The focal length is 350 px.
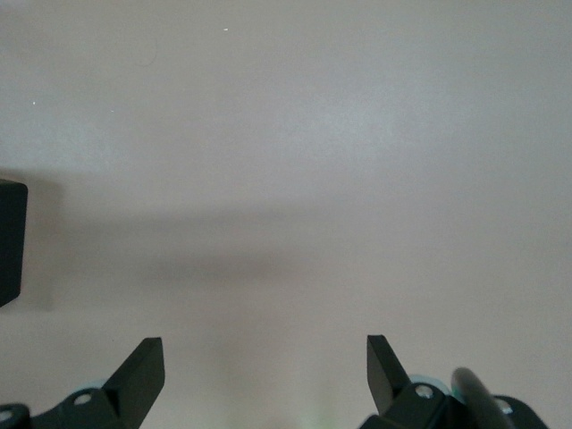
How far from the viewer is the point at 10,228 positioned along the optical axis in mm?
598

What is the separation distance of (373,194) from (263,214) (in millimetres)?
196

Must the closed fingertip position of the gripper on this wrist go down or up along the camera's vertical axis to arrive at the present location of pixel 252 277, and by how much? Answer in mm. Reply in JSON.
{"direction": "down", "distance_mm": 54}

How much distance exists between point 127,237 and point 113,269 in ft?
0.230

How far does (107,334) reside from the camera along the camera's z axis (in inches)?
26.53

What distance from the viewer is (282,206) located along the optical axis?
614mm

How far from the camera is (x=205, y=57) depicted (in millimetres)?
578

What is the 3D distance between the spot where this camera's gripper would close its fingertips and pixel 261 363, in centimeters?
55.4

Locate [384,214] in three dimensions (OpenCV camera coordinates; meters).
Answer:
(0.170, -0.002, 0.609)

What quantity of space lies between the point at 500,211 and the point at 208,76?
0.555 meters

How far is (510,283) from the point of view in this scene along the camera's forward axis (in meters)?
0.619

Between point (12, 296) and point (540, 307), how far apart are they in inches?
38.38

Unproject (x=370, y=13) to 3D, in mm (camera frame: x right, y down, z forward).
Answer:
(133, -327, 555)

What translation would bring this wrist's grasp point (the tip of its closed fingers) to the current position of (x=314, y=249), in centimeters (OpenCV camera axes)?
(5.7, 0.1, 46.1)

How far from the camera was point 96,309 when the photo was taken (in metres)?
0.666

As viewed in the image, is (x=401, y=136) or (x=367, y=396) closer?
(x=401, y=136)

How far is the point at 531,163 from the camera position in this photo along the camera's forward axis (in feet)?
1.910

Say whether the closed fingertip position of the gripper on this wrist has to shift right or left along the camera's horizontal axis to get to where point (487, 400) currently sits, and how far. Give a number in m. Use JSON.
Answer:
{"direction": "right", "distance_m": 0.068}

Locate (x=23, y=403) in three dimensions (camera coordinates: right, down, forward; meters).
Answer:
(-0.544, 0.386, 0.707)

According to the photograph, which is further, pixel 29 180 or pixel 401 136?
pixel 29 180

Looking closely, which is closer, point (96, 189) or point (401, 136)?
point (401, 136)

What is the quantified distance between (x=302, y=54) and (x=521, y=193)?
17.46 inches

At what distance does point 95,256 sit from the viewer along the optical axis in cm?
64.8

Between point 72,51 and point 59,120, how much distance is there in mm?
120

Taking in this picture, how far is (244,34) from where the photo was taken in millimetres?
569
